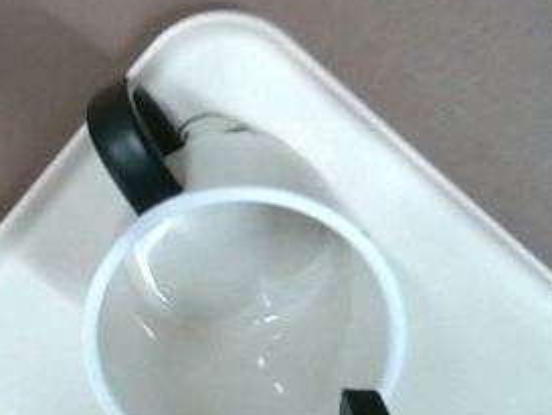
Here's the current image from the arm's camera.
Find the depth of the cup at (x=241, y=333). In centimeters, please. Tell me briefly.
From the viewpoint of this photo, the cup at (x=241, y=333) is 32 centimeters away.
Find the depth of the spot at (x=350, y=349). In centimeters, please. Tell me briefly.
From the viewpoint of this photo, the spot at (x=350, y=349) is 29 centimeters away.
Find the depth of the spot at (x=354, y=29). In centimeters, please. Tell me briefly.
From the viewpoint of this photo, the spot at (x=354, y=29) is 29 centimeters away.
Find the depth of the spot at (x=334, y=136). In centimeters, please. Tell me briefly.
From the viewpoint of this photo, the spot at (x=334, y=136) is 30 centimeters away.
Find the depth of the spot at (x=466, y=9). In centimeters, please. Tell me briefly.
From the viewpoint of this photo, the spot at (x=466, y=9) is 30 centimeters away.
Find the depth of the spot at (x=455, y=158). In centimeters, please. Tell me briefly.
From the viewpoint of this photo, the spot at (x=455, y=158) is 31 centimeters away.
